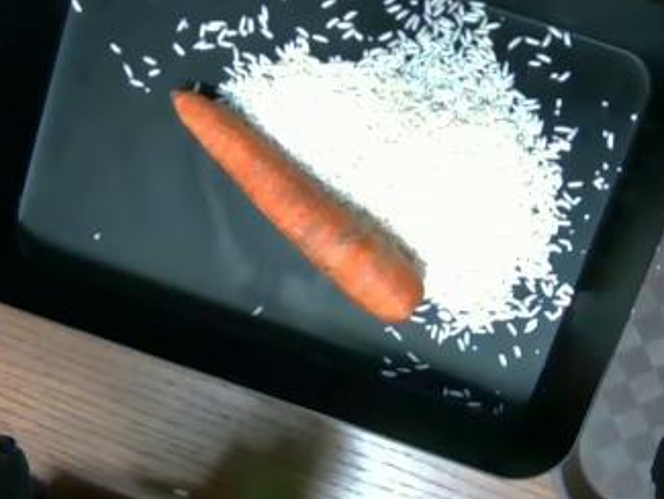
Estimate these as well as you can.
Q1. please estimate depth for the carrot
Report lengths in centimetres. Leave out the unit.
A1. 27.2

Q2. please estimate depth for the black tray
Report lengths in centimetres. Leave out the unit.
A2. 29.9

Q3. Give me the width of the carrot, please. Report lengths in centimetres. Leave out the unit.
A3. 2.7

